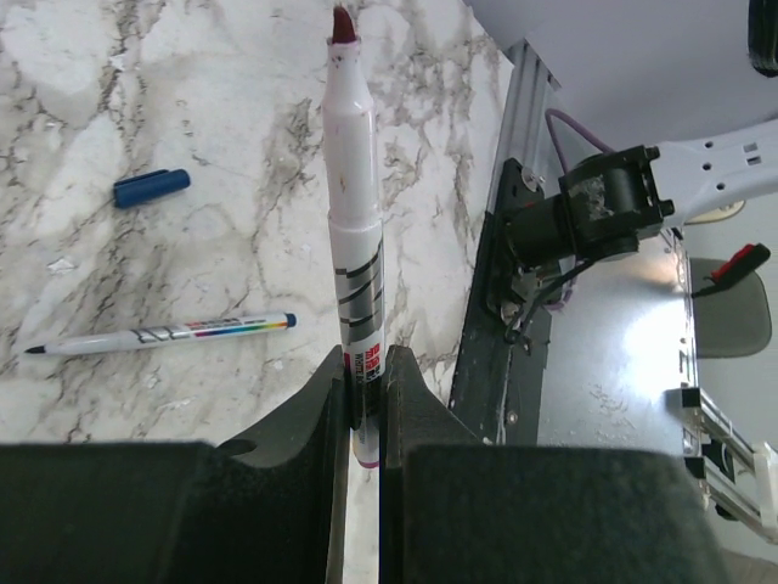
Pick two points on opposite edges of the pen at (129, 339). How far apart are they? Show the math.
Physical span ~ 13.3 cm
Endpoints: (28, 352), (296, 319)
Span in pixels = sqrt((296 - 28)**2 + (352 - 319)**2) = 270 px
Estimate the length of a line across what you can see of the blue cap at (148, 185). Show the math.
Physical span ~ 4.0 cm
Endpoints: (114, 197), (186, 172)
Span in pixels = sqrt((186 - 114)**2 + (197 - 172)**2) = 76 px
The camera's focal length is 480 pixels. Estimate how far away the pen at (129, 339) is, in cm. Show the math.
Depth = focal length * physical span / span in pixels = 480 * 13.3 / 270 = 23.6 cm
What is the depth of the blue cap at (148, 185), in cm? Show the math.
Depth = focal length * physical span / span in pixels = 480 * 4.0 / 76 = 25.3 cm
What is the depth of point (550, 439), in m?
0.471
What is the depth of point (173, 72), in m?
0.285
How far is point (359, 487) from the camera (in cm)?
31.0
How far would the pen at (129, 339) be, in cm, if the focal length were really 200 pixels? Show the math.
Depth = focal length * physical span / span in pixels = 200 * 13.3 / 270 = 9.9 cm
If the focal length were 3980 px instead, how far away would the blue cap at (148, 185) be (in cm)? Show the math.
Depth = focal length * physical span / span in pixels = 3980 * 4.0 / 76 = 209.5 cm
